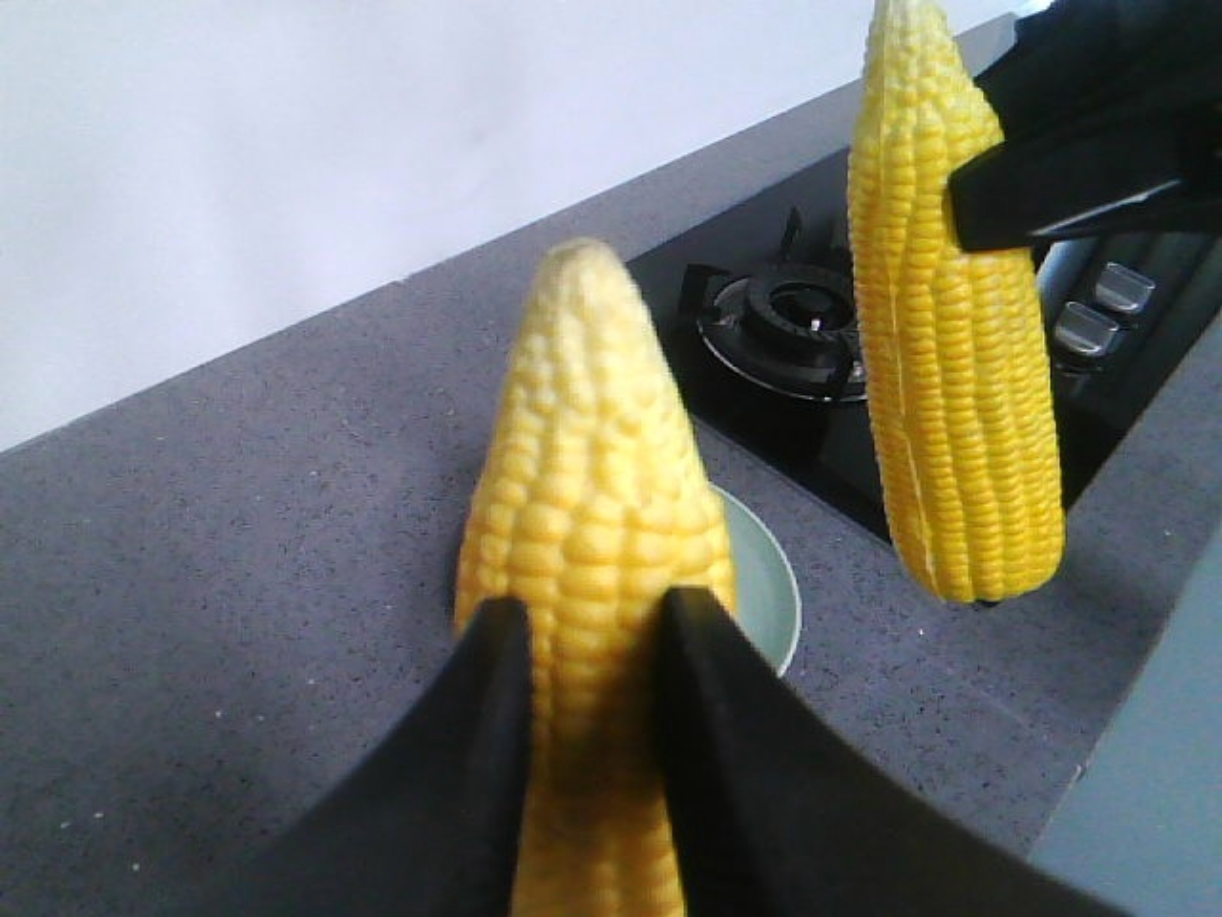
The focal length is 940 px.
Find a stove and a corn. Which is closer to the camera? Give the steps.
Stove: at (749, 295), depth: about 75.0 cm
Corn: at (596, 511), depth: about 11.2 cm
Comparison: 11.2 < 75.0
Answer: corn
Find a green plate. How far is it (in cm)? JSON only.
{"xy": [770, 602], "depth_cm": 55.6}
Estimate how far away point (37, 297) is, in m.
0.575
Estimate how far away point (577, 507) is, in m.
0.112
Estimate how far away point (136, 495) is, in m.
0.576
